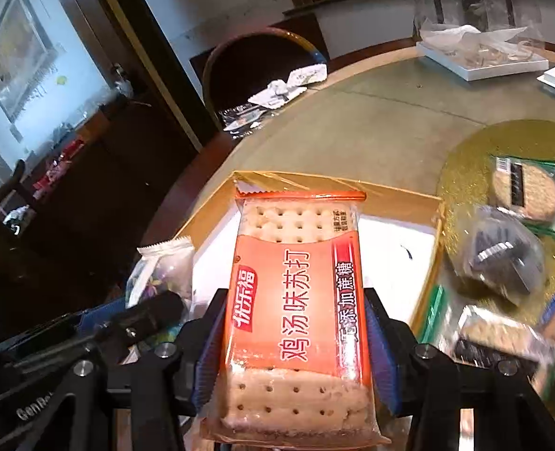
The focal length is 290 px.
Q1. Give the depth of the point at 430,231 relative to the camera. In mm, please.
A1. 213 mm from the camera.

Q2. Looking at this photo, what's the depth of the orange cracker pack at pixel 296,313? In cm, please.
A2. It's 10.4 cm away.

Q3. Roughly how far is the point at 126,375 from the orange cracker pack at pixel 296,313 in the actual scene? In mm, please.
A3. Estimated: 64 mm.

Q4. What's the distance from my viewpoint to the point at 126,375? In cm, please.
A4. 6.8 cm.

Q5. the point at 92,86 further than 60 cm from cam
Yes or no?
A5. yes

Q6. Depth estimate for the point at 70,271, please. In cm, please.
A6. It's 80.1 cm away.

